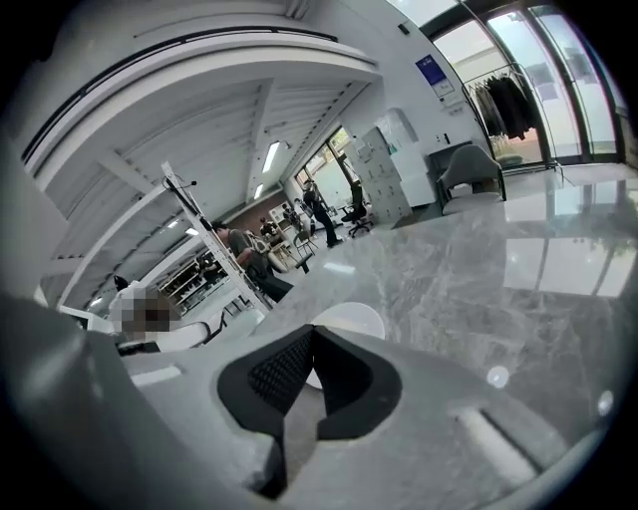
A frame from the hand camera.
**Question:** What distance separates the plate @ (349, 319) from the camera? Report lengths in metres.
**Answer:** Approx. 0.246 metres.

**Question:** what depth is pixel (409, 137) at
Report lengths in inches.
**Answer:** Approx. 73.2 inches.

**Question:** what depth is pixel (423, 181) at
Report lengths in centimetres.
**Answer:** Approx. 197.6 centimetres.

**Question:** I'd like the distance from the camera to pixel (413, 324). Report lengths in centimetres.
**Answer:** Approx. 17.4 centimetres.

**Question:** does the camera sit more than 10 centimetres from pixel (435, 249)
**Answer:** Yes.

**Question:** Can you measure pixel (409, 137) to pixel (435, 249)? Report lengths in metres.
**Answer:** Approx. 2.767 metres.

